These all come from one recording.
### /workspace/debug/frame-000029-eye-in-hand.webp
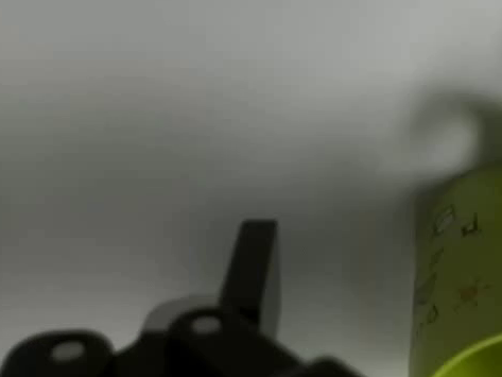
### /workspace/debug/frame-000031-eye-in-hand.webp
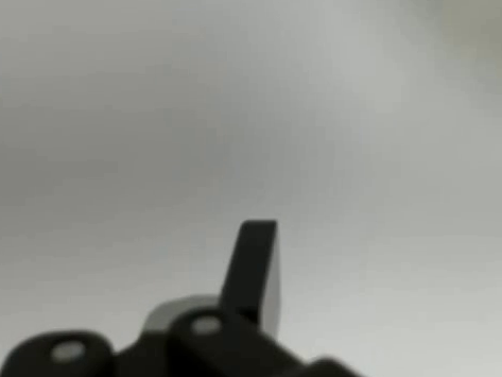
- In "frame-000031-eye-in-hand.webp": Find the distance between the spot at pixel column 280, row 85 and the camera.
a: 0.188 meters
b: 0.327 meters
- b
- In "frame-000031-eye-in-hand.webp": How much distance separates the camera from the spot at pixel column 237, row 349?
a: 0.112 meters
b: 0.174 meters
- a
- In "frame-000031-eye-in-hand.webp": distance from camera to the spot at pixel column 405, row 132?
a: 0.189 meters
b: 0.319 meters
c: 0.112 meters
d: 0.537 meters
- b
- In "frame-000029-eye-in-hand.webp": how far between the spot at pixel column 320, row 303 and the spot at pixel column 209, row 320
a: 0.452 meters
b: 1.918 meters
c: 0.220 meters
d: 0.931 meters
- c
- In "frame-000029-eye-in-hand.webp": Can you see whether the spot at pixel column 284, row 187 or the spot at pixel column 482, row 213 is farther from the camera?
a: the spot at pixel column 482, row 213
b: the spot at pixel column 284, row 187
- b
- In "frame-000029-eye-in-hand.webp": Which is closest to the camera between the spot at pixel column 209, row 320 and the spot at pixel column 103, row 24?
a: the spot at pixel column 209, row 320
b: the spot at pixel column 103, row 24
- a
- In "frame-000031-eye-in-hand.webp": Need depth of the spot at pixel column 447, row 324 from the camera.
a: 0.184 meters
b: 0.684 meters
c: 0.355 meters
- c
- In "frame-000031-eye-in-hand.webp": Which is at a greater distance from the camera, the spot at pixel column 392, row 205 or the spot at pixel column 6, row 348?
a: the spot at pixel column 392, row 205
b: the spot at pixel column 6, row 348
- b
